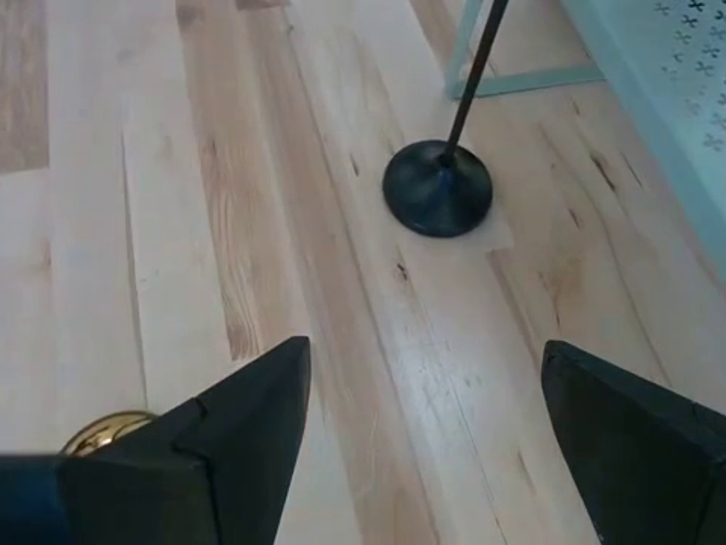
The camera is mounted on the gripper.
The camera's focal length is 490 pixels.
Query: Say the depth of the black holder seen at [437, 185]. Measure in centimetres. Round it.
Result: I'd estimate 28 cm.
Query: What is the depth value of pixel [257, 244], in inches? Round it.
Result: Approximately 11 in.
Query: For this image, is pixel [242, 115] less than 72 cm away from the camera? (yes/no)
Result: yes
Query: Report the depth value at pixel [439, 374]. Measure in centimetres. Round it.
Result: Roughly 26 cm.
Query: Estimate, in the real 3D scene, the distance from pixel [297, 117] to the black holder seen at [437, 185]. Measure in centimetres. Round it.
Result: I'd say 11 cm.
